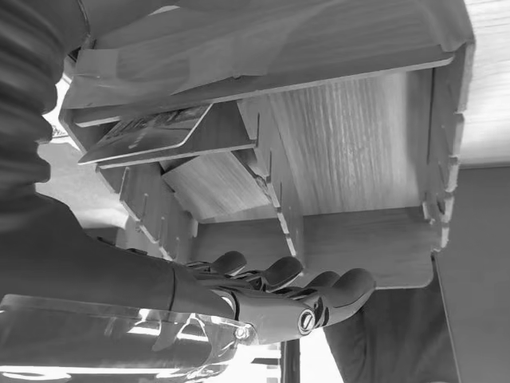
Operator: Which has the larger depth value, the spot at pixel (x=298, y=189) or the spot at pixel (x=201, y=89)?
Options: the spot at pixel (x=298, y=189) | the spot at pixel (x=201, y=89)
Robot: the spot at pixel (x=298, y=189)
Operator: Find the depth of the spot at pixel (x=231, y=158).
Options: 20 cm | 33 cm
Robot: 20 cm
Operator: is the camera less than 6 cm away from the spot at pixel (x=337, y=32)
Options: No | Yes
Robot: No
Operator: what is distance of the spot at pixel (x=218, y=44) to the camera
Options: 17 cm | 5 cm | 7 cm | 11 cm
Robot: 17 cm
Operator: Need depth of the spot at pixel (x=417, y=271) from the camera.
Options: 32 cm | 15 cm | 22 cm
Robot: 22 cm
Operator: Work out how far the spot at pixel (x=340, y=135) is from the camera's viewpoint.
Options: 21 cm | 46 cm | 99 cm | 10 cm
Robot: 21 cm
